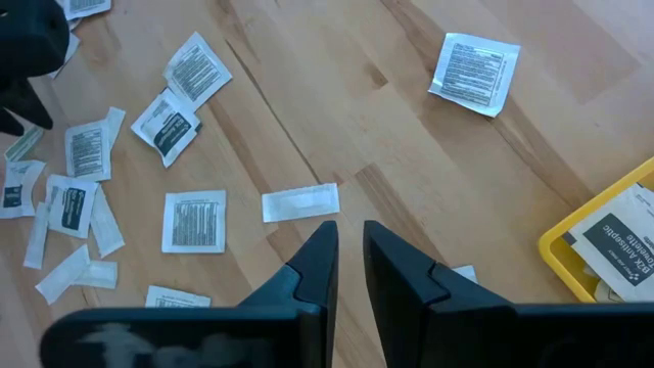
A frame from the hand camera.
Prompt: What's the camera's distance to the surface at <39, 200>?
Response: 314 mm.

Prompt: How far away from the viewer does the surface at <401, 110> sit?
Response: 246 mm.

Prompt: Tell me how far it is between the surface at <28, 315> and the surface at <528, 95>.
Response: 453 mm.

